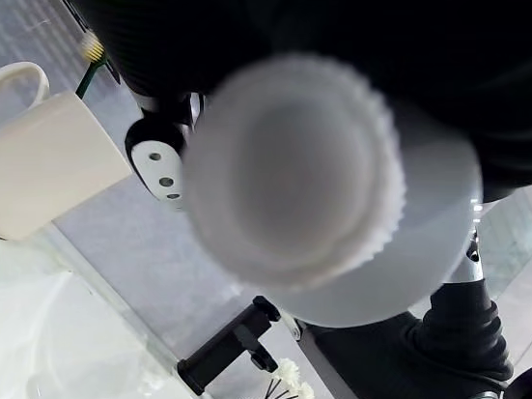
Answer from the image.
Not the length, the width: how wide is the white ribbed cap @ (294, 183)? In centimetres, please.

4.5

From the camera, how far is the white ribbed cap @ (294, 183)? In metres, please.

0.057

